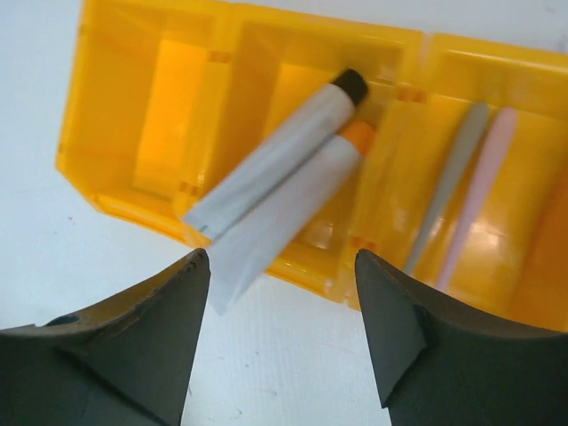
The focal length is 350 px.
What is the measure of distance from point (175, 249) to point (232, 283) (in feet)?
0.374

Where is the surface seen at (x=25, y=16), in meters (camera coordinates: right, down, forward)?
(-0.276, -0.210, 0.371)

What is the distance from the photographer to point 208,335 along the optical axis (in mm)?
327

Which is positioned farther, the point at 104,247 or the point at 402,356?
the point at 104,247

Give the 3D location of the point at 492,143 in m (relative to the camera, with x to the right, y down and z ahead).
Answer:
(0.142, -0.047, 0.233)

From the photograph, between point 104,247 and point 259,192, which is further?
point 104,247

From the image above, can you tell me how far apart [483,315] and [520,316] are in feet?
0.626

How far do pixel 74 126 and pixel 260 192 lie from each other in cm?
15.3

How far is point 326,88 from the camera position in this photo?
0.806ft

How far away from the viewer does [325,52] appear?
232mm

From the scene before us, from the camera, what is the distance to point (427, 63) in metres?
0.186

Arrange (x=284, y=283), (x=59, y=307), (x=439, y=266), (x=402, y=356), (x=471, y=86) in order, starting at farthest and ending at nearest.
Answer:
1. (x=59, y=307)
2. (x=284, y=283)
3. (x=439, y=266)
4. (x=471, y=86)
5. (x=402, y=356)

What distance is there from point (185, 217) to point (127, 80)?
0.496 feet

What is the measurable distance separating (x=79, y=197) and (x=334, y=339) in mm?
295

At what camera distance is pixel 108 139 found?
0.295 metres

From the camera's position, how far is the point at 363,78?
0.808ft

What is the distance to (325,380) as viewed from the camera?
0.295 m

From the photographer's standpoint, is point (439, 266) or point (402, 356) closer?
point (402, 356)

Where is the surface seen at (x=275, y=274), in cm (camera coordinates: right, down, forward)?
(-0.6, 4.6, 25.9)

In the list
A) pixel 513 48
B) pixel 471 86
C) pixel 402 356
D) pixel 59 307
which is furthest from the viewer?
pixel 59 307

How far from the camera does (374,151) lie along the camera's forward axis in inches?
7.82

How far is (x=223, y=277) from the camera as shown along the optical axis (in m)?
0.245

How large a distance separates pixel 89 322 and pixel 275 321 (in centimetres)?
24.8
